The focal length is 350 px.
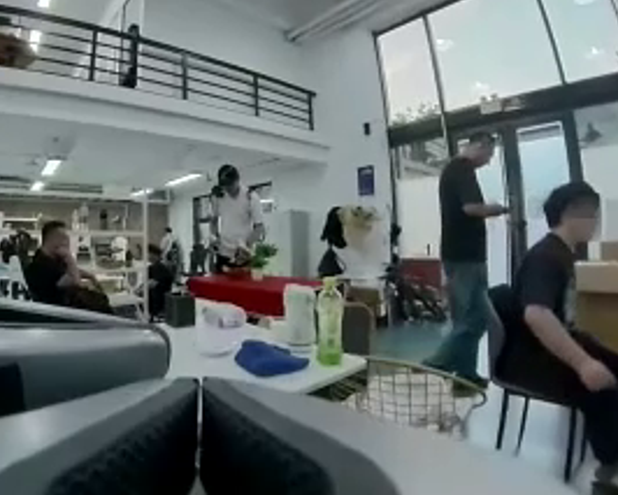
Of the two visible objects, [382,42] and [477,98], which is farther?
[382,42]

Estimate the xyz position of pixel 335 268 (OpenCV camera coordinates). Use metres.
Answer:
(0.422, 0.328, 5.695)

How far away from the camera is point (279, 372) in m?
0.830

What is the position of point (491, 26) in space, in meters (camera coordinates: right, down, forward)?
(2.710, -2.911, 4.364)

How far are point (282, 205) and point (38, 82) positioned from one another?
468.8cm

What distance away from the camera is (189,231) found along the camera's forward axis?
7.535 m

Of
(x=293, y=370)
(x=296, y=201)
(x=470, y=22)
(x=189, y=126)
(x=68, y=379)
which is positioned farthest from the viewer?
(x=296, y=201)

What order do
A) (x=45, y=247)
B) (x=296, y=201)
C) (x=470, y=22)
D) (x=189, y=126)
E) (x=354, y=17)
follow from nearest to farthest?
(x=45, y=247) → (x=189, y=126) → (x=470, y=22) → (x=354, y=17) → (x=296, y=201)

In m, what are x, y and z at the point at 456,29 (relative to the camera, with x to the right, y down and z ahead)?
(2.344, -3.085, 4.707)

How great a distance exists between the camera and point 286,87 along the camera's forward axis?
5.532m

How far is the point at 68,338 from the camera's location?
0.095 metres

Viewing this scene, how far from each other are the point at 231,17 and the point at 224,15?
13.7 cm

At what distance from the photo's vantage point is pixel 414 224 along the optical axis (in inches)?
210.57

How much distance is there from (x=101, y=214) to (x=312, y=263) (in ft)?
12.126

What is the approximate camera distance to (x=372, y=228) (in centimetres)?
533.5

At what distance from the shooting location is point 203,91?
441.3 cm

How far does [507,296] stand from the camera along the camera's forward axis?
65.10 inches

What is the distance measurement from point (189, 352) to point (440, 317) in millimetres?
4281

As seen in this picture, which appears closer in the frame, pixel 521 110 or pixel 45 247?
pixel 45 247

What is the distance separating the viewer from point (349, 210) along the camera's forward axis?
552.8 centimetres

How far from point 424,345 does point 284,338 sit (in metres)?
2.936

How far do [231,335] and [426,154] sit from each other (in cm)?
483.9

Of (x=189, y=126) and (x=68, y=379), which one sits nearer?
(x=68, y=379)
